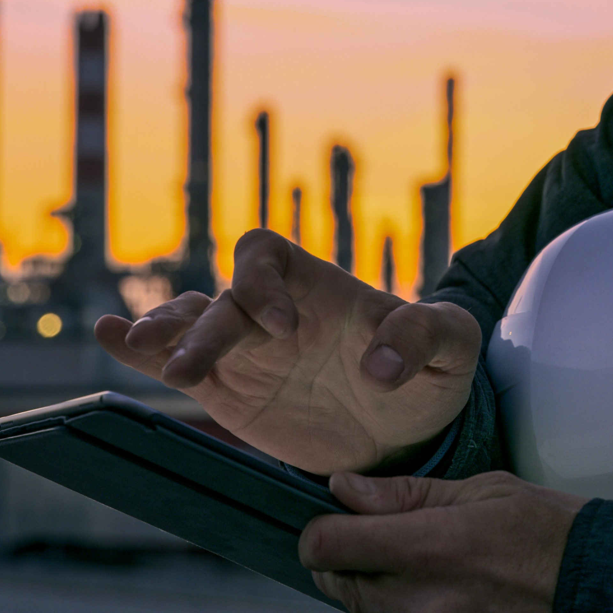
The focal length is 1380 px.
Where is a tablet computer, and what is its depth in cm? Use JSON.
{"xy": [169, 479], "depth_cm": 69.7}
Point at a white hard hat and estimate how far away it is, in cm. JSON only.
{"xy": [604, 350], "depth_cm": 87.3}
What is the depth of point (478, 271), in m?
1.07
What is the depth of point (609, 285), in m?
0.89
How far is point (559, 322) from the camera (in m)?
0.91
